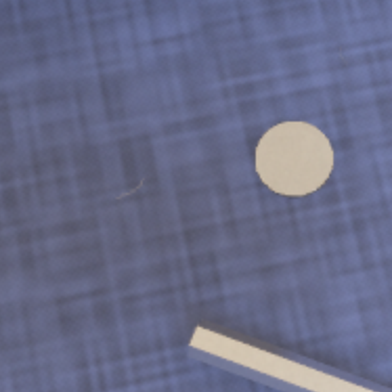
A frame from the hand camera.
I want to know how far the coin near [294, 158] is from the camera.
25.5 centimeters, roughly.

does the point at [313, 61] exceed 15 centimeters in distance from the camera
yes

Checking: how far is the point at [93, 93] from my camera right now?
It's about 26.8 centimeters away.

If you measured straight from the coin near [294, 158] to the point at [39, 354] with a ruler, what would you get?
It's about 7.8 centimeters.

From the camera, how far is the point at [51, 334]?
Depth: 25.4 centimeters.

